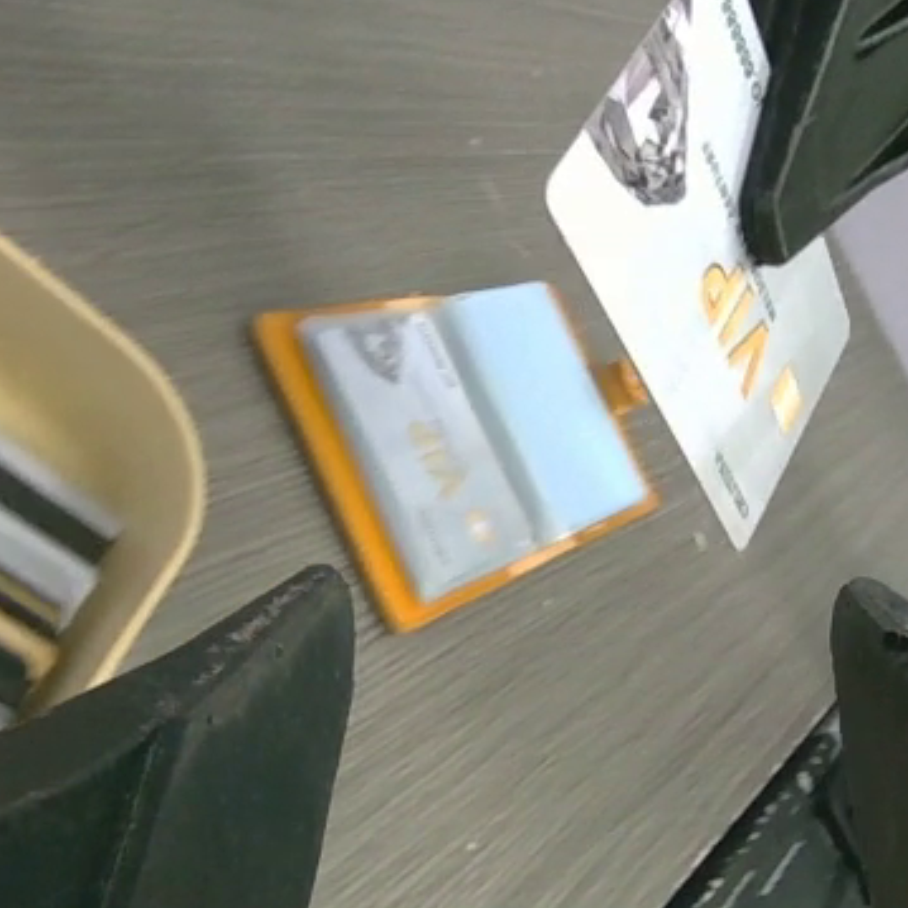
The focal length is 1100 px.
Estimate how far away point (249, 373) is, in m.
0.32
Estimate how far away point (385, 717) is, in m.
0.31
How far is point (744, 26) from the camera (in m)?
0.16
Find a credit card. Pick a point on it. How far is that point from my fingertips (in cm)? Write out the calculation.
Where the fingertips would meet: pixel (589, 599), depth ≈ 14.9 cm
Credit card: pixel (388, 373), depth ≈ 34.7 cm
Ahead = object depth - fingertip depth = 34.7 - 14.9 = 19.8 cm
Right of the fingertips ≈ -6.7 cm
Down from the fingertips ≈ -4.8 cm
Total distance = √(ahead² + right² + down²) = √(19.8² + (-6.7)² + (-4.8)²) = 21.4 cm
